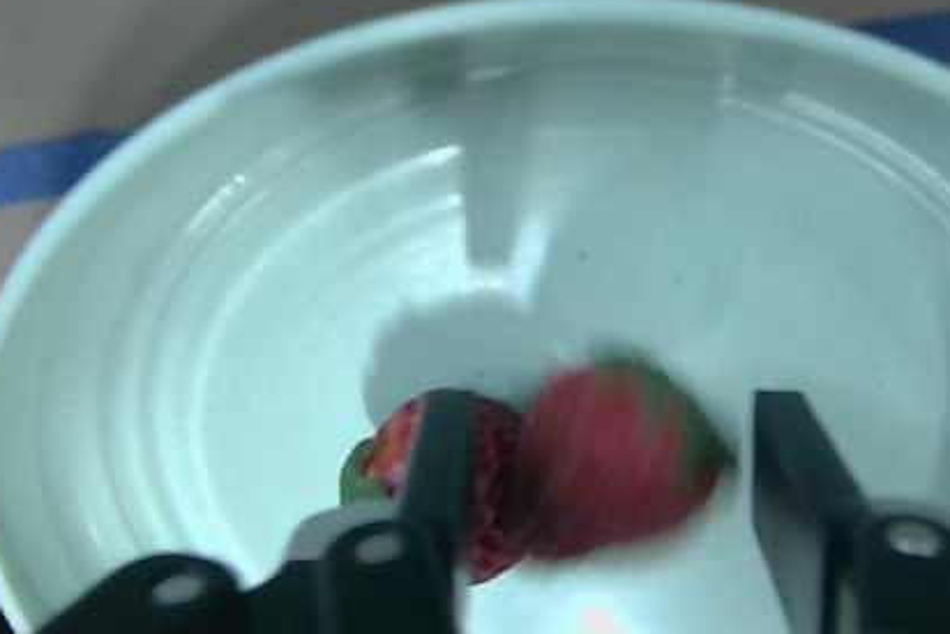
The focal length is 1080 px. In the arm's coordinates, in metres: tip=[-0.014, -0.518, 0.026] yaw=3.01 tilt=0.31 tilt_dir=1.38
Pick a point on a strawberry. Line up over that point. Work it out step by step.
Strawberry: pixel (621, 457)
Where the gripper would land: (616, 440)
Gap right in the picture ≈ 0.000 m
Gap up in the picture ≈ -0.002 m
Picture right, in the arm's axes = (cos(yaw), sin(yaw)) = (cos(3.01), sin(3.01)) = (-0.991, 0.131)
Picture up, in the arm's axes = (-sin(yaw), cos(yaw)) = (-0.131, -0.991)
Move = gap right × picture right + gap up × picture up = 0.000 × (-0.991, 0.131) + (-0.002) × (-0.131, -0.991) = (0.000, 0.002) m
Goal = tip + move = (-0.014, -0.518) + (0.000, 0.002) = (-0.014, -0.516) m
Length of the move = √(0.000² + 0.002²) = 0.002 m
Lined up to begin with (within 0.02 m)? 0.002 < 0.02, so yes
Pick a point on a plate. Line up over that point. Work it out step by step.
Plate: pixel (483, 192)
Where the gripper would land: (616, 440)
Gap right in the picture ≈ -0.020 m
Gap up in the picture ≈ 0.034 m
Picture right, in the arm's axes = (cos(yaw), sin(yaw)) = (cos(3.01), sin(3.01)) = (-0.991, 0.131)
Picture up, in the arm's axes = (-sin(yaw), cos(yaw)) = (-0.131, -0.991)
Move = gap right × picture right + gap up × picture up = -0.020 × (-0.991, 0.131) + 0.034 × (-0.131, -0.991) = (0.015, -0.036) m
Goal = tip + move = (-0.014, -0.518) + (0.015, -0.036) = (0.001, -0.554) m
Length of the move = √(0.015² + (-0.036)²) = 0.039 m
Lined up to begin with (within 0.02 m)? 0.039 ≥ 0.02, so no
